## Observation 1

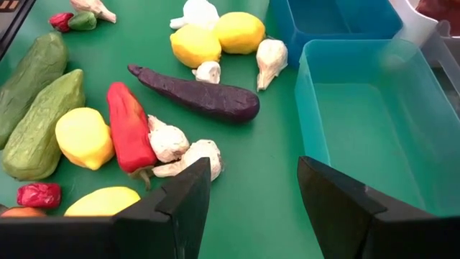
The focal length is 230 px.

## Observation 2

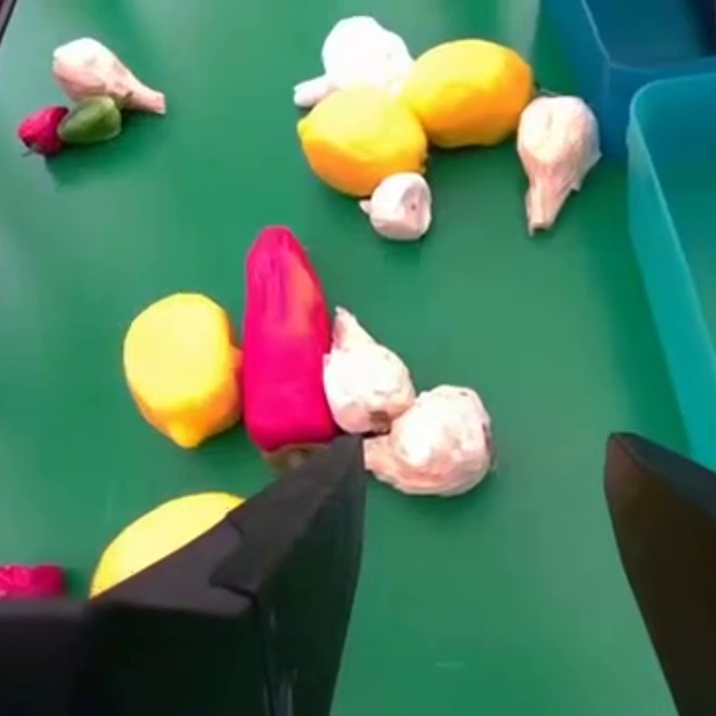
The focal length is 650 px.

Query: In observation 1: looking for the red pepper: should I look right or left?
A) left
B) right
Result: A)
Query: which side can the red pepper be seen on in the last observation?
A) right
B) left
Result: B)
